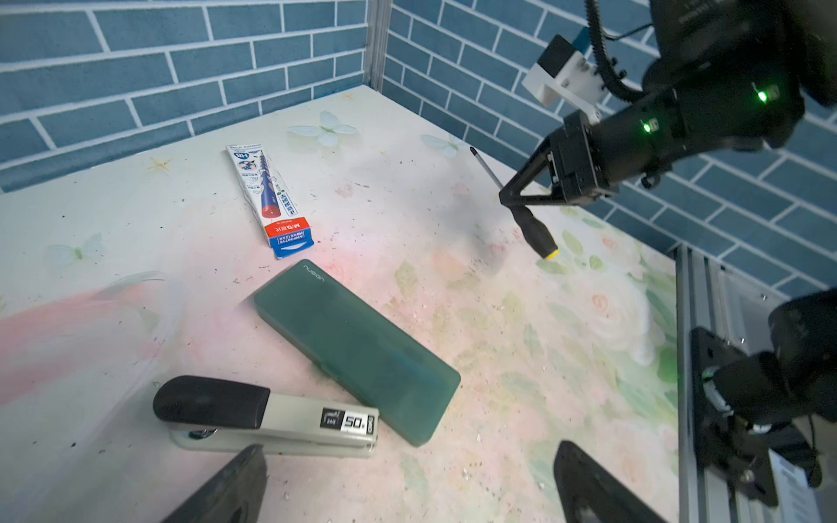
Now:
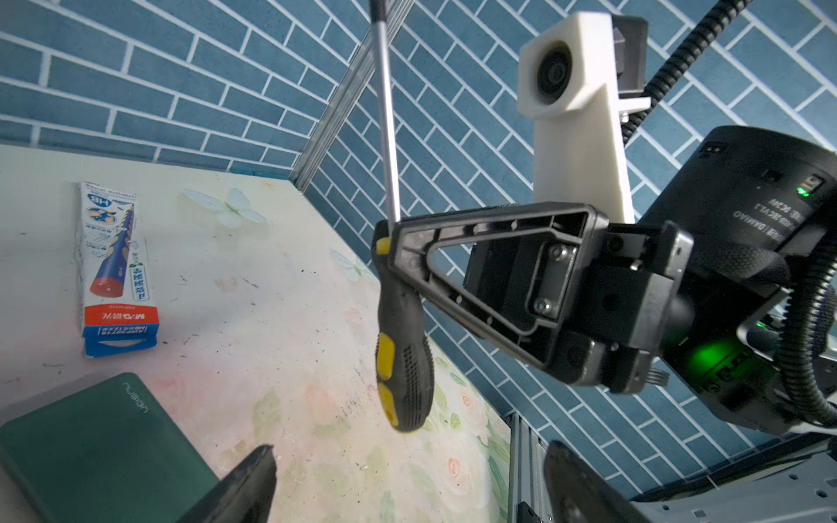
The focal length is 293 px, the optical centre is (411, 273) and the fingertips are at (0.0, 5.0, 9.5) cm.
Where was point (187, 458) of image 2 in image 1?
[360, 306]
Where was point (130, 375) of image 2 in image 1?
[306, 260]
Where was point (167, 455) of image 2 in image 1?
[346, 305]
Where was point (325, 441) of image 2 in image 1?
[460, 291]
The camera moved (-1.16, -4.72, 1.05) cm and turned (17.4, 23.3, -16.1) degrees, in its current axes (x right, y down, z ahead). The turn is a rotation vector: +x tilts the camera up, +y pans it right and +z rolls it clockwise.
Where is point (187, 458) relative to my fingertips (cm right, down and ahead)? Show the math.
Same point in image 1: (360, 306)
Lens distortion: small, but non-square pixels can throw off triangulation
Estimated depth ≈ 21.0 cm
Right of the camera ≈ -16.1 cm
Down from the camera ≈ 12.4 cm
From the fingertips = (right, down, depth) - fingertips = (-16.1, 12.4, 21.0) - (0.0, 5.0, 9.5) = (-16.1, 7.4, 11.5) cm
If I closed now, would that point be between the fingertips? no
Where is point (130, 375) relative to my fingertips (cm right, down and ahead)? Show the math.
Same point in image 1: (306, 260)
Lens distortion: small, but non-square pixels can throw off triangulation
Estimated depth ≈ 22.0 cm
Right of the camera ≈ -21.1 cm
Down from the camera ≈ 7.1 cm
From the fingertips = (right, down, depth) - fingertips = (-21.1, 7.1, 22.0) - (0.0, 5.0, 9.5) = (-21.1, 2.1, 12.5) cm
If I closed now, would that point be between the fingertips? no
